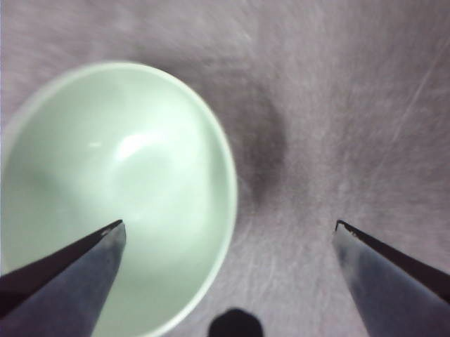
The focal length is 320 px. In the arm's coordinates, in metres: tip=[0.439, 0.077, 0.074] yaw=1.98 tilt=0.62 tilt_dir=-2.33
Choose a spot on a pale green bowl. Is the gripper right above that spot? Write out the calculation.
Pale green bowl: at (116, 142)
Going straight down, the gripper lands at: (255, 228)
Gap right in the image ~ -0.083 m
Gap up in the image ~ 0.051 m
Image right, in the arm's axes = (cos(yaw), sin(yaw)) = (cos(1.98), sin(1.98)) = (-0.398, 0.917)
Image up, in the arm's axes = (-sin(yaw), cos(yaw)) = (-0.917, -0.398)
Move = gap right * image right + gap up * image up = -0.083 * (-0.398, 0.917) + 0.051 * (-0.917, -0.398) = (-0.014, -0.096) m
Target = tip + move = (0.439, 0.077) + (-0.014, -0.096) = (0.425, -0.019) m
Distance to move = sqrt((-0.014)**2 + (-0.096)**2) = 0.097 m
Lined up (within 0.02 m)? 0.097 >= 0.02, so no
